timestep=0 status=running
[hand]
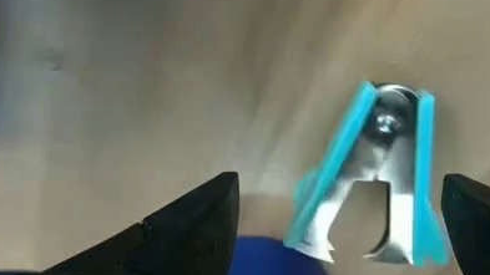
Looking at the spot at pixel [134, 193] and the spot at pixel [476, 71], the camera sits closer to the spot at pixel [476, 71].
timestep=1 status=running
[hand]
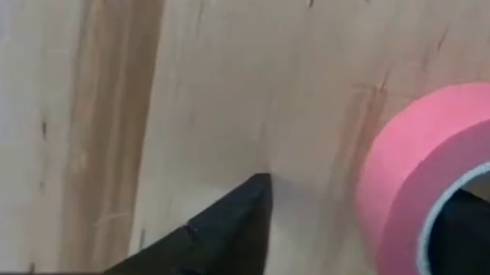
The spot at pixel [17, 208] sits 11.8 cm from the camera.
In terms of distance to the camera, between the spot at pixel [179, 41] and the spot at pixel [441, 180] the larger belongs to the spot at pixel [179, 41].
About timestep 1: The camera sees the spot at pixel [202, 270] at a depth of 6.2 cm.
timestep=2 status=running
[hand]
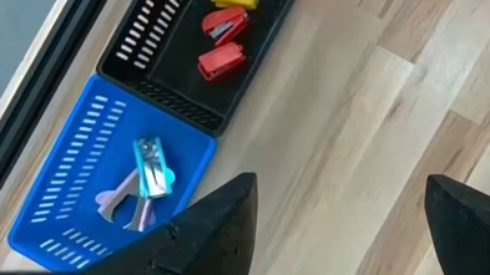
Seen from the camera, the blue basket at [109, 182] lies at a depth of 39.0 cm.
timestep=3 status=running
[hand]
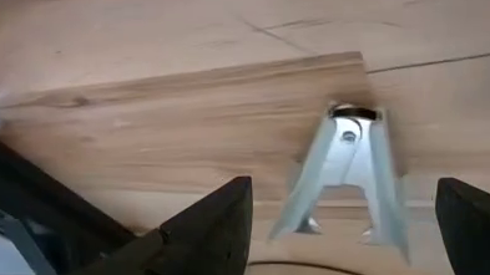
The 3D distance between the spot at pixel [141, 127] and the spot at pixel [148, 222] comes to 10.3 cm.
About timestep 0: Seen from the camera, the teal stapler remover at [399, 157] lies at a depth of 11.5 cm.
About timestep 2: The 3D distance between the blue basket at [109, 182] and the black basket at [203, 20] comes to 17.0 cm.
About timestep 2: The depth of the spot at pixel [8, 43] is 140.1 cm.
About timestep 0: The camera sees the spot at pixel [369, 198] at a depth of 13.4 cm.
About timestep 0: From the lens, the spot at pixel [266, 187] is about 14.1 cm away.
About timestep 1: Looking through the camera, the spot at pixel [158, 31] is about 10.0 cm away.
